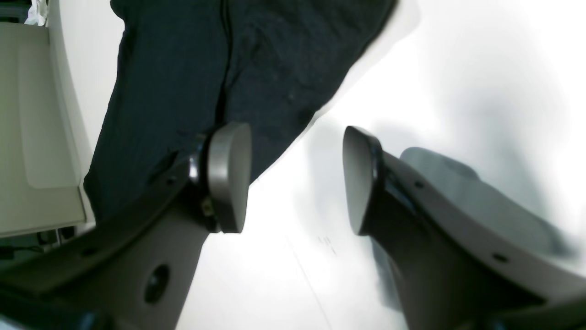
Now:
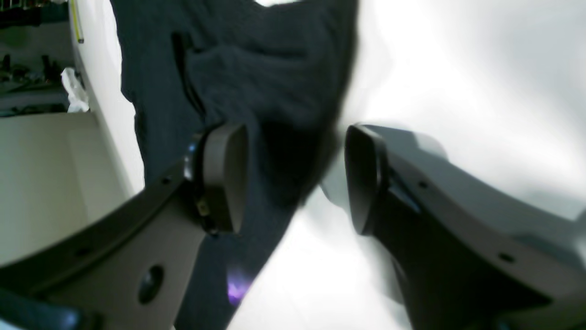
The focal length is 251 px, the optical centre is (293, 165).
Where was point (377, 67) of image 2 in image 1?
[416, 34]
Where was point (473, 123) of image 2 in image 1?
[467, 79]
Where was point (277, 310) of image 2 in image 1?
[261, 224]
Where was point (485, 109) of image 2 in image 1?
[477, 71]
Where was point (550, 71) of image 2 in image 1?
[516, 54]
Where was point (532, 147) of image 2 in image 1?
[495, 96]
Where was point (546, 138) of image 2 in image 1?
[504, 91]
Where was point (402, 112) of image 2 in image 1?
[425, 66]
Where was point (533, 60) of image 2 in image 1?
[509, 47]
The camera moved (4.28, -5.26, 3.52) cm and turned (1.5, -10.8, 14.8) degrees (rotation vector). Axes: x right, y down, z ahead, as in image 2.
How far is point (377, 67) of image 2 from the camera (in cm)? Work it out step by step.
In image 1: (416, 34)
Lens distortion: small
Without the rotation = (416, 34) rotated by (-1.5, 10.8, -14.8) degrees = (436, -7)
Parallax in y = -7 - 67 = -74 px
Pixels from centre = -7 - 165 = -172 px
Depth = (focal length * move down - pixels from centre * move ahead) / parallax = (251 * (-5.26) - (-172) * 3.52) / (-74) = (-1320.26 - (-605.44)) / (-74) = -714.82 / (-74) = 9.7 cm
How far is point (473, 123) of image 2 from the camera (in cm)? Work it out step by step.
In image 1: (467, 79)
Lens distortion: small
Without the rotation = (467, 79) rotated by (-1.5, 10.8, -14.8) degrees = (512, 19)
Parallax in y = 19 - 123 = -104 px
Pixels from centre = 19 - 165 = -146 px
Depth = (focal length * move down - pixels from centre * move ahead) / parallax = (251 * (-5.26) - (-146) * 3.52) / (-104) = (-1320.26 - (-513.92)) / (-104) = -806.34 / (-104) = 7.8 cm
